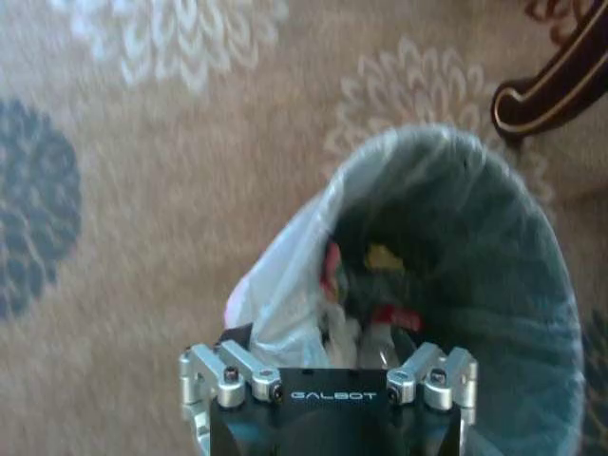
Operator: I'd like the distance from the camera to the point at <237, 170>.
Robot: 57.0 cm
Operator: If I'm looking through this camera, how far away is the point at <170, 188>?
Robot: 54.3 cm
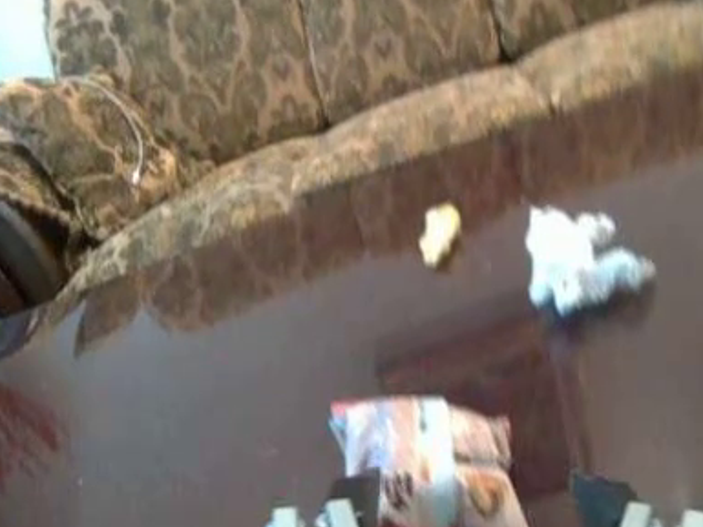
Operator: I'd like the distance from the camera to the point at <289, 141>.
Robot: 174.3 cm
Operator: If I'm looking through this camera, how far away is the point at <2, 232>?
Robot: 136.4 cm
